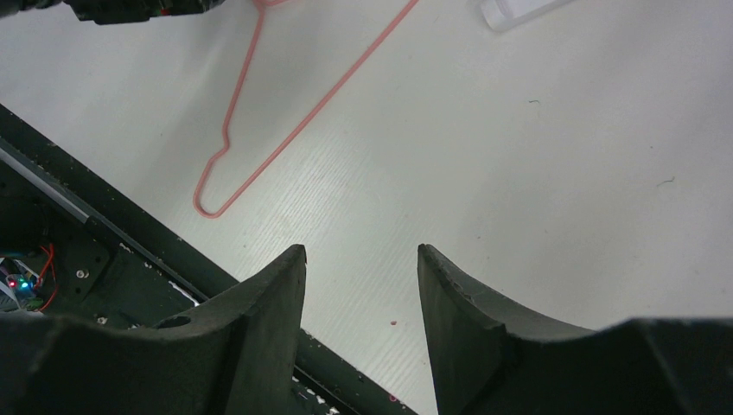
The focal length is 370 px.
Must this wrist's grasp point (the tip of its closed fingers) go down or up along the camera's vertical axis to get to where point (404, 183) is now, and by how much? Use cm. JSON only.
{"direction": "up", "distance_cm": 4.1}

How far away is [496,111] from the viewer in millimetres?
349

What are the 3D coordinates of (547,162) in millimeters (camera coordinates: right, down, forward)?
(169, -42, 343)

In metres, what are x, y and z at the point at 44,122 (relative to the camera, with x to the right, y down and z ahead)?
(-0.355, -0.096, 0.411)

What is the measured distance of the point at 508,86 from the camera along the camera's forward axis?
0.348m

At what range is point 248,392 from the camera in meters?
0.077

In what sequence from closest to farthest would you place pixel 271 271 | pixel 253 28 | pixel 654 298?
pixel 271 271
pixel 654 298
pixel 253 28

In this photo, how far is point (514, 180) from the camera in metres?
0.347

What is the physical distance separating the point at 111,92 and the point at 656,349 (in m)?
0.494

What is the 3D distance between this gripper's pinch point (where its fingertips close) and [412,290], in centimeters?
22.2

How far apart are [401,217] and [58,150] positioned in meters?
0.388

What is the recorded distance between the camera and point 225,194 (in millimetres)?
383

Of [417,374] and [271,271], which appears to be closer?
[271,271]

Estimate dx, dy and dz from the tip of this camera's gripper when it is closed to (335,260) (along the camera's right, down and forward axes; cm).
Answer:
(-2.7, 3.4, 21.8)

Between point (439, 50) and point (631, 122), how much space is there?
0.610 feet

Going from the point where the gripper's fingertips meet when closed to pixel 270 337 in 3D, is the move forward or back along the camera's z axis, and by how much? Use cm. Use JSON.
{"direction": "back", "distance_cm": 5.6}

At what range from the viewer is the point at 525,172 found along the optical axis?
1.134ft

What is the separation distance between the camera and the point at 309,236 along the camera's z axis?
371 millimetres

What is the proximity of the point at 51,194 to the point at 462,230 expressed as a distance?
1.444 feet

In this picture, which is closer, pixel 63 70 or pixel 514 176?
pixel 514 176

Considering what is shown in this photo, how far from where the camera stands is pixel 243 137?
38.1cm

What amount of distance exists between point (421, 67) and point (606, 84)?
0.553ft

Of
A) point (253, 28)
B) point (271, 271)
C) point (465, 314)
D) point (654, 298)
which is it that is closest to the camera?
point (465, 314)

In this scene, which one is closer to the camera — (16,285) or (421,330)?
(421,330)

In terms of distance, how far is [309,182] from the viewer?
0.372 meters

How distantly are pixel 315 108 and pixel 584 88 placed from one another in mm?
252

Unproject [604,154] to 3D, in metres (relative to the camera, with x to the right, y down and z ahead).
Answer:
(0.218, -0.050, 0.337)
